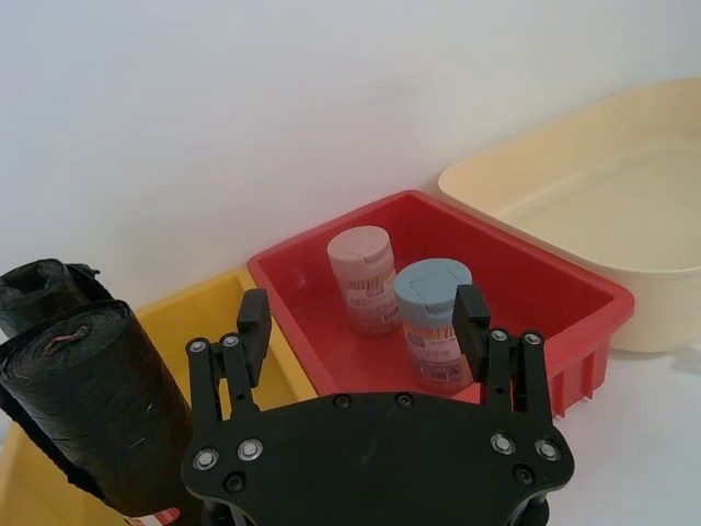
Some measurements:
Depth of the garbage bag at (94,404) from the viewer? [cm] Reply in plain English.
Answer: The garbage bag at (94,404) appears at a camera distance of 16.0 cm.
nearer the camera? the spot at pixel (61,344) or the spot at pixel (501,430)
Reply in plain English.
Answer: The nearer to the camera, of the spot at pixel (61,344) and the spot at pixel (501,430), is the spot at pixel (501,430).
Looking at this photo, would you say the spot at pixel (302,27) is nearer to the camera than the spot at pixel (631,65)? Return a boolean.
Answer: True
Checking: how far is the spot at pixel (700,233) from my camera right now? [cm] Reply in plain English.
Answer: The depth of the spot at pixel (700,233) is 39.1 cm.
